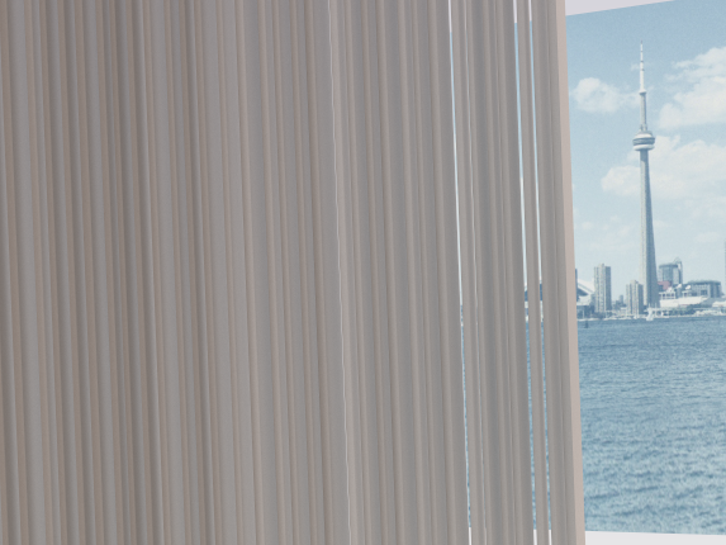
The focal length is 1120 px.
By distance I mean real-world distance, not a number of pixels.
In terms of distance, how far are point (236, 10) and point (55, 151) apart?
1.23ft

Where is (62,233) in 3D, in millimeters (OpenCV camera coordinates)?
(-489, -61, 1890)

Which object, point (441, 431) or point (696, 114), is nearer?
point (441, 431)

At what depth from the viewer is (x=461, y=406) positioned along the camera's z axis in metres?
1.94

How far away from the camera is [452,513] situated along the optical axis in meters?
1.89

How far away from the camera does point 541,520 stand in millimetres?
1898

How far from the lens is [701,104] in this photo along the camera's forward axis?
99.5 feet

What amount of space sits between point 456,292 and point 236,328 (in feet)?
1.26

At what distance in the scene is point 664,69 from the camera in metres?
30.8

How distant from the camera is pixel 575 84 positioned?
105 ft

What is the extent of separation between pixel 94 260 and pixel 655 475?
1197 inches

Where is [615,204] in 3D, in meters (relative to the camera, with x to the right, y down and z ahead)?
(7.09, -1.91, 31.31)

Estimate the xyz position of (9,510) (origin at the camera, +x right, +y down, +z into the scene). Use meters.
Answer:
(-0.57, 0.38, 1.85)

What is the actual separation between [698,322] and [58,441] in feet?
98.2

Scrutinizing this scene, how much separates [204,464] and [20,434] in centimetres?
29

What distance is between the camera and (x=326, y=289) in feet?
6.25

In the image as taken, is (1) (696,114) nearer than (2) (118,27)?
No

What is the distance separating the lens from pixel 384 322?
1921 mm

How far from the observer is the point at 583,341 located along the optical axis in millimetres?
31543

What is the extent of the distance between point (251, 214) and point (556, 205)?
521 millimetres

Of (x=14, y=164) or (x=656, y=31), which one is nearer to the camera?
(x=14, y=164)
